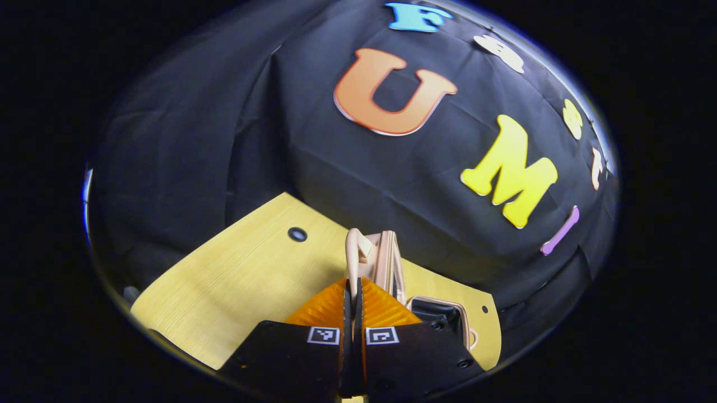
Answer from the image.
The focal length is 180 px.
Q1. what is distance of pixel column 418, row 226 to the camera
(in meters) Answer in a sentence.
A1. The distance between the lens and pixel column 418, row 226 is 0.494 meters.

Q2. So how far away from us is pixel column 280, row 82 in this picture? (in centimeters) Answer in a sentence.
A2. In this image, the depth of pixel column 280, row 82 is roughly 34.1 centimeters.

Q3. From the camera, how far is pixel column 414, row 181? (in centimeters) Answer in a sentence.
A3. Pixel column 414, row 181 sits 44.4 centimeters from the camera.

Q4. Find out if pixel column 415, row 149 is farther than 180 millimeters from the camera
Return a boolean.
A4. True

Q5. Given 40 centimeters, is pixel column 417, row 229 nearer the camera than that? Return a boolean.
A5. False

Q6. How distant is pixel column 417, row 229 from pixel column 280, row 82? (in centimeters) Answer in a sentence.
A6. In the real scene, pixel column 280, row 82 and pixel column 417, row 229 are separated by 62.1 centimeters, point to point.

